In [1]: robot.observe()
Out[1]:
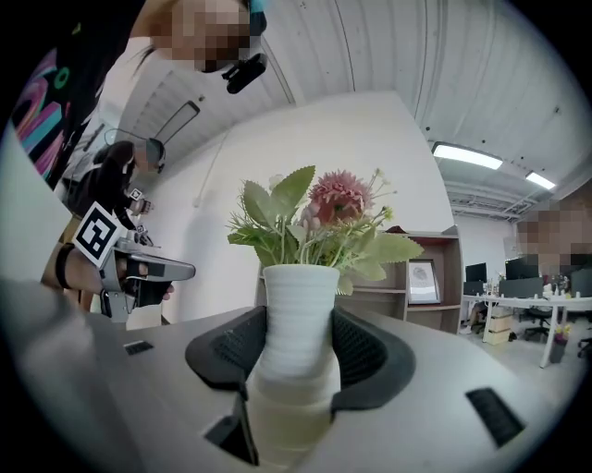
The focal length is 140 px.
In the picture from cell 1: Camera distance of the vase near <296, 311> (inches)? 3.3 in
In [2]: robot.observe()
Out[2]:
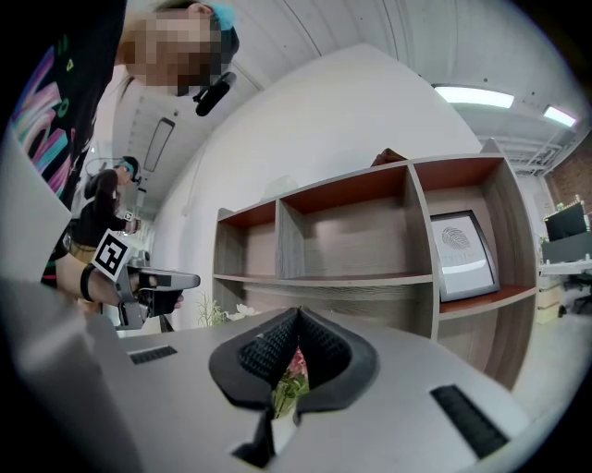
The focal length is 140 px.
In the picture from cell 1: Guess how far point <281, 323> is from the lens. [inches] 3.4 in
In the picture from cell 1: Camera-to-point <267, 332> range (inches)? 3.7 in
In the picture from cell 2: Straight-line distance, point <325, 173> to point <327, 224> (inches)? 7.0 in
